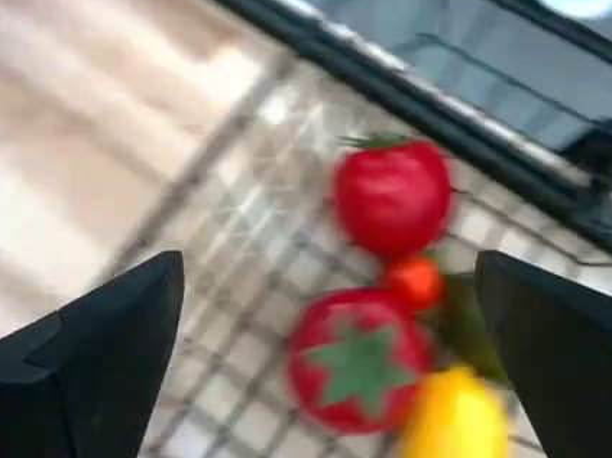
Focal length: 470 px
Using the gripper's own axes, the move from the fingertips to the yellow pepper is 6.4 cm to the right, 11.5 cm down and 6.7 cm forward.
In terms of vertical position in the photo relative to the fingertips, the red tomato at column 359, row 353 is further down.
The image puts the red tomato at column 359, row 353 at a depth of 20.3 cm.
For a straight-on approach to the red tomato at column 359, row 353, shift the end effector 1.7 cm to the right and 7.9 cm down.
